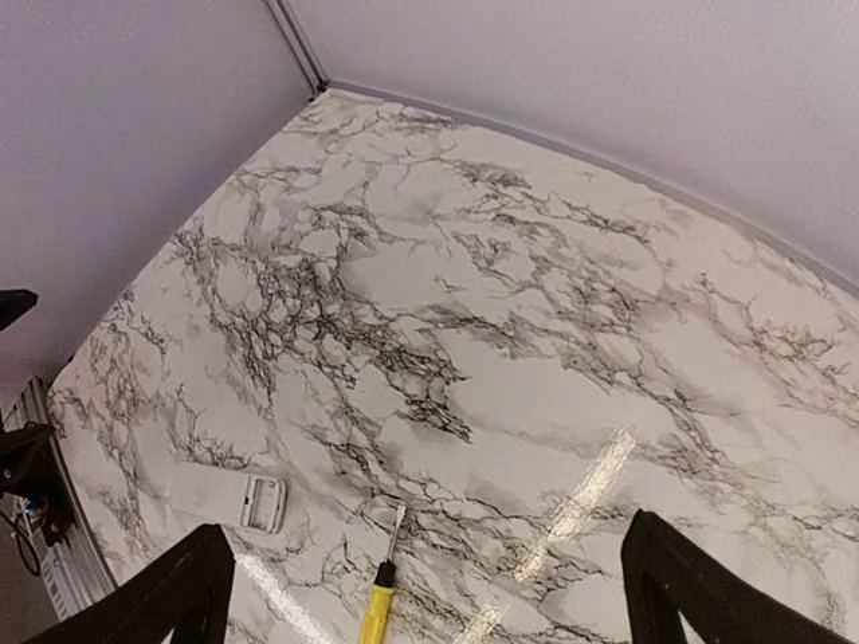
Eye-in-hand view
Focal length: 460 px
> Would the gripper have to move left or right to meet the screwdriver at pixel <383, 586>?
Left
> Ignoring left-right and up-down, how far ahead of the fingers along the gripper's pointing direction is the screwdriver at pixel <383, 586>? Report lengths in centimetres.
13 cm
